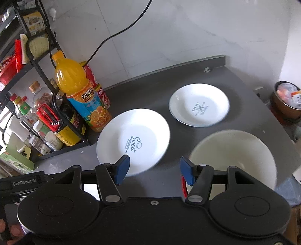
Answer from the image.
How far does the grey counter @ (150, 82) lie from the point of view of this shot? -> 539 millimeters.
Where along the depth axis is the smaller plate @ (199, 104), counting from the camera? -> 415 millimeters.
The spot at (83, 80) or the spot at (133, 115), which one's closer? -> The spot at (83, 80).
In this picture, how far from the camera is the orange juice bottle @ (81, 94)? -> 330 millimeters.
